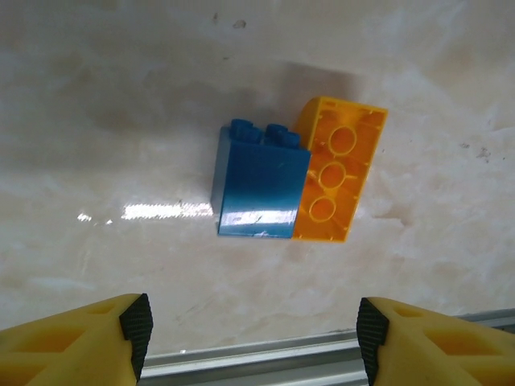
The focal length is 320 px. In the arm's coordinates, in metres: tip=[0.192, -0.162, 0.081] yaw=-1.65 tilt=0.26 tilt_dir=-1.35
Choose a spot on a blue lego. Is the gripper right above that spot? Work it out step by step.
Blue lego: pixel (261, 189)
Spot straight below the gripper: (221, 218)
Gap right in the picture ≈ 0.012 m
Gap up in the picture ≈ 0.024 m
Picture right, in the arm's axes = (cos(yaw), sin(yaw)) = (cos(-1.65), sin(-1.65)) = (-0.079, -0.997)
Picture up, in the arm's axes = (-sin(yaw), cos(yaw)) = (0.997, -0.079)
Move = gap right × picture right + gap up × picture up = 0.012 × (-0.079, -0.997) + 0.024 × (0.997, -0.079) = (0.023, -0.014) m
Target = tip + move = (0.192, -0.162) + (0.023, -0.014) = (0.215, -0.176) m
Distance to move = √(0.023² + (-0.014)²) = 0.027 m
Lined up (within 0.02 m)? 0.027 ≥ 0.02, so no
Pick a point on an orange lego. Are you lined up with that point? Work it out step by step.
Orange lego: pixel (338, 173)
Spot straight below the gripper: (221, 218)
Gap right in the picture ≈ 0.050 m
Gap up in the picture ≈ 0.024 m
Picture right, in the arm's axes = (cos(yaw), sin(yaw)) = (cos(-1.65), sin(-1.65)) = (-0.079, -0.997)
Picture up, in the arm's axes = (-sin(yaw), cos(yaw)) = (0.997, -0.079)
Move = gap right × picture right + gap up × picture up = 0.050 × (-0.079, -0.997) + 0.024 × (0.997, -0.079) = (0.020, -0.052) m
Target = tip + move = (0.192, -0.162) + (0.020, -0.052) = (0.212, -0.214) m
Distance to move = √(0.020² + (-0.052)²) = 0.056 m
Lined up (within 0.02 m)? 0.056 ≥ 0.02, so no
